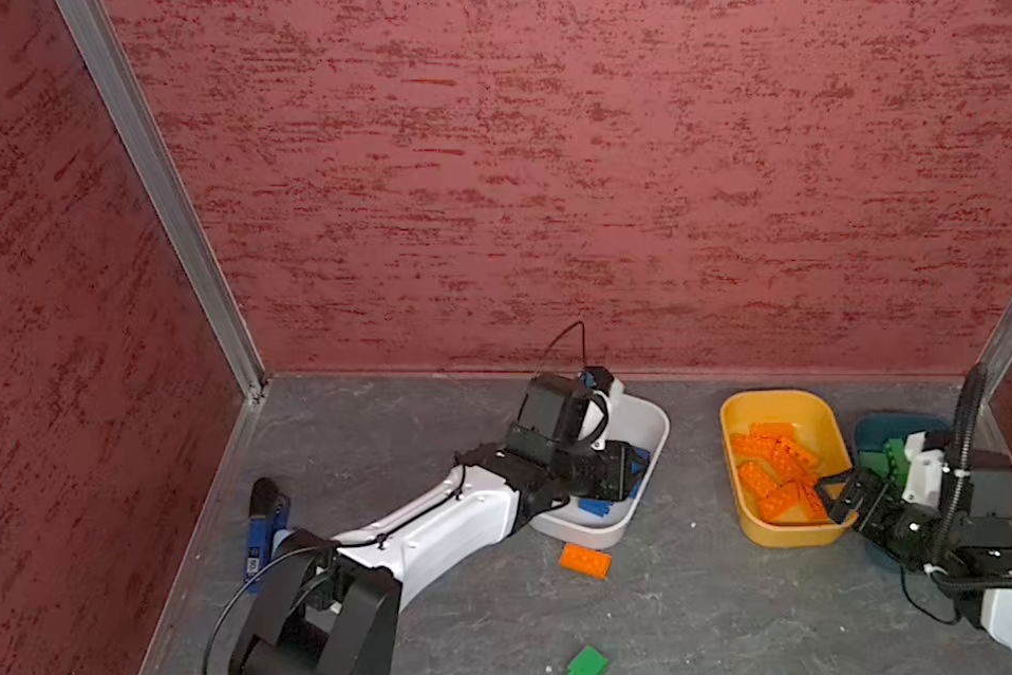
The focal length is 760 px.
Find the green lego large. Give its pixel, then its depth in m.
(586, 666), 0.904 m
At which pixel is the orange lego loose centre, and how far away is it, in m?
(782, 452), 1.120 m
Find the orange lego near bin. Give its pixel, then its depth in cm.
(784, 433), 115.2 cm
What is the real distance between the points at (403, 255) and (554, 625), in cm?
56.1
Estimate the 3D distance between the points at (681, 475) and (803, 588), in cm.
23.5
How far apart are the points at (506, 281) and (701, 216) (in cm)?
29.5
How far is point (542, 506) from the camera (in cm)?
73.3
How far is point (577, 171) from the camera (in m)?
0.98
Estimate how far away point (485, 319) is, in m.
1.18
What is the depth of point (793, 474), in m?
1.11
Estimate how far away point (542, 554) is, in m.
1.03
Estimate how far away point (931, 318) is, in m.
1.19
